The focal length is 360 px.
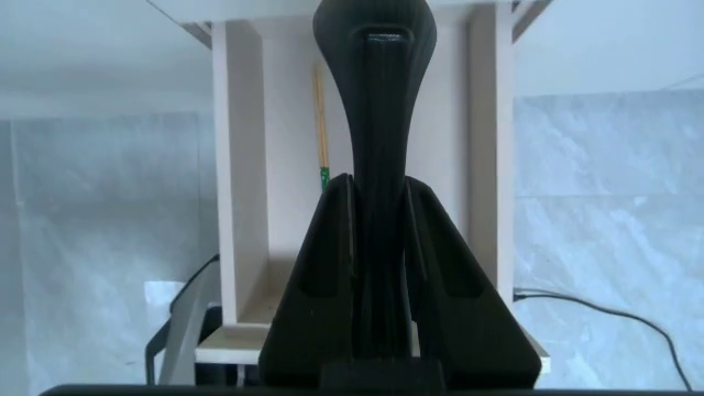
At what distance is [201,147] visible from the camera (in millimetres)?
957

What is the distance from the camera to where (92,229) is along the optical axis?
3.363 feet

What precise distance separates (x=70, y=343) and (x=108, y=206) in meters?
0.457

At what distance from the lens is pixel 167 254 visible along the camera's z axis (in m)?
1.008

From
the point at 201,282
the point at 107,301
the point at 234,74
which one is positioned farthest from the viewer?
the point at 107,301

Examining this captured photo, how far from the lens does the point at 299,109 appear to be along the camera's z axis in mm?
563

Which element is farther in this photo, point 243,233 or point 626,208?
point 626,208

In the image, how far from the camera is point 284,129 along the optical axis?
1.853 ft

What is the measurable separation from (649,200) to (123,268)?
1.398m

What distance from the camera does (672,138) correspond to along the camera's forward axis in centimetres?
83.8

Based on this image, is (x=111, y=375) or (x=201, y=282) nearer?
(x=201, y=282)

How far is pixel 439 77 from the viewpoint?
53.6 centimetres

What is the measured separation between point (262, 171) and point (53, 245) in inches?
35.48

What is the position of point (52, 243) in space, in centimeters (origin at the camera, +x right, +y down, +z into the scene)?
(-86.9, 13.7, 104.6)

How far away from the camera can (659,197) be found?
85.7 cm

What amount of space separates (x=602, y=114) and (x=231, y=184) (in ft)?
2.850

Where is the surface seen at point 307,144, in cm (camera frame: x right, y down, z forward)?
(-6.7, -8.3, 57.0)

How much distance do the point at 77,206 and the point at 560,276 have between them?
52.33 inches

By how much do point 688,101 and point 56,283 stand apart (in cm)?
173.8

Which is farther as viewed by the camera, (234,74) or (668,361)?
(668,361)

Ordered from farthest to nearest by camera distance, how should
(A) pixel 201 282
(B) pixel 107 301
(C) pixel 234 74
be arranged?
(B) pixel 107 301
(A) pixel 201 282
(C) pixel 234 74

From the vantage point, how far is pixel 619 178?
2.825 feet

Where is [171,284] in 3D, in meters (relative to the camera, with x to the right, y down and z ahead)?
(-0.506, 0.248, 1.018)
